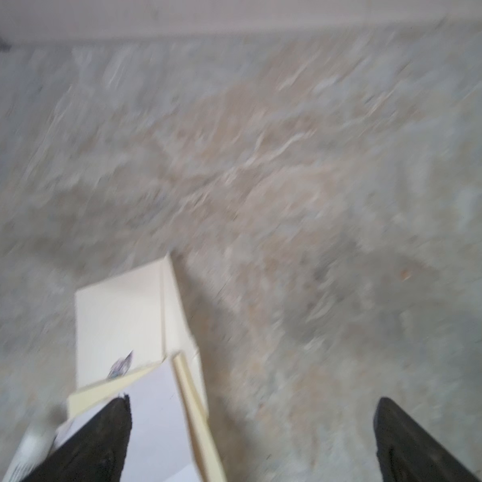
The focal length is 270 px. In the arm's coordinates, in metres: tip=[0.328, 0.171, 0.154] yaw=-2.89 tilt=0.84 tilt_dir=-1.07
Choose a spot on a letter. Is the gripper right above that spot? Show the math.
Letter: pixel (153, 417)
Where the gripper would land: (291, 383)
Error right in the image ≈ -0.121 m
Error up in the image ≈ -0.025 m
Image right, in the arm's axes = (cos(yaw), sin(yaw)) = (cos(-2.89), sin(-2.89)) = (-0.969, -0.249)
Image up, in the arm's axes = (-sin(yaw), cos(yaw)) = (0.249, -0.969)
Move = error right · image right + error up · image up = -0.121 · (-0.969, -0.249) + (-0.025) · (0.249, -0.969) = (0.111, 0.054) m
Goal = tip + move = (0.328, 0.171) + (0.111, 0.054) = (0.439, 0.225) m
Length of the move = √(0.111² + 0.054²) = 0.123 m
Lined up (within 0.02 m)? 0.123 ≥ 0.02, so no
